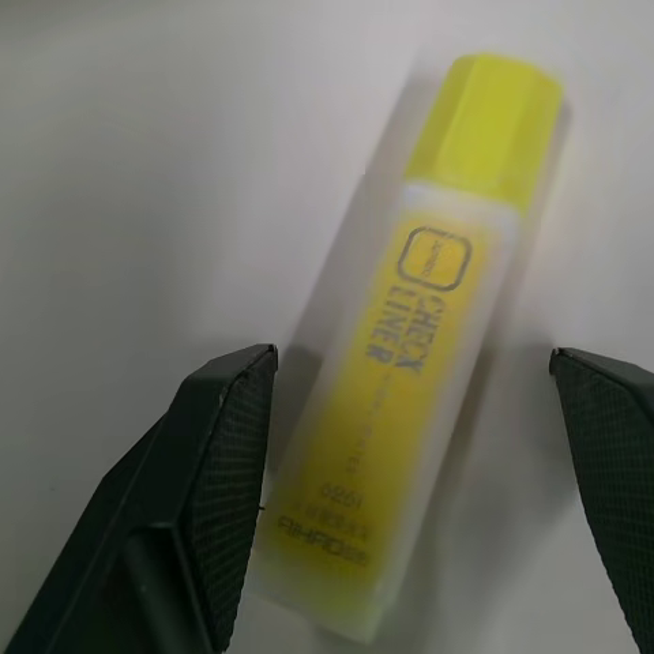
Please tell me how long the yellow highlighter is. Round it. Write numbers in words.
eleven centimetres
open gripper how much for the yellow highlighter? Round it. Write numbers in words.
two centimetres
